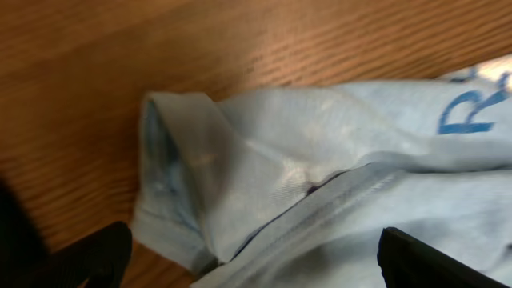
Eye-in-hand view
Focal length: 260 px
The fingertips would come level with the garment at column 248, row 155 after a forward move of 3.7 centimeters.
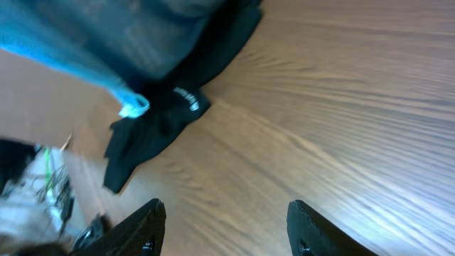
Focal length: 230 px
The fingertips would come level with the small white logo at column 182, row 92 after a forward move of 42.9 centimeters.
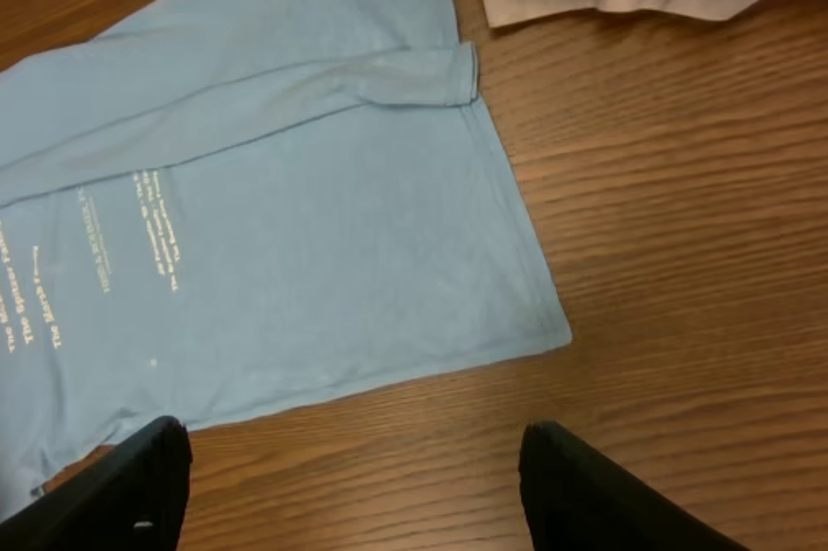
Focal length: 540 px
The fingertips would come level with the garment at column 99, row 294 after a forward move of 30.3 centimeters.
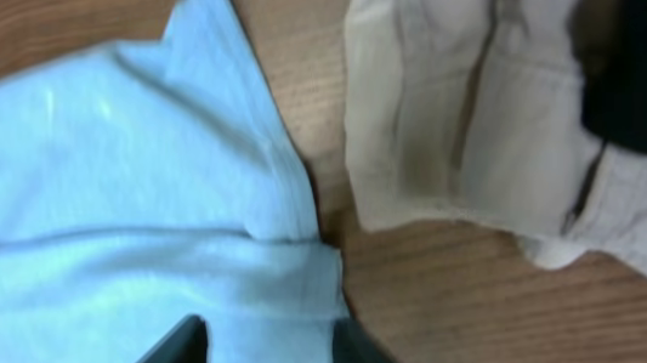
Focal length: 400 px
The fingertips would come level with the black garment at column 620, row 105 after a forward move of 0.8 centimeters.
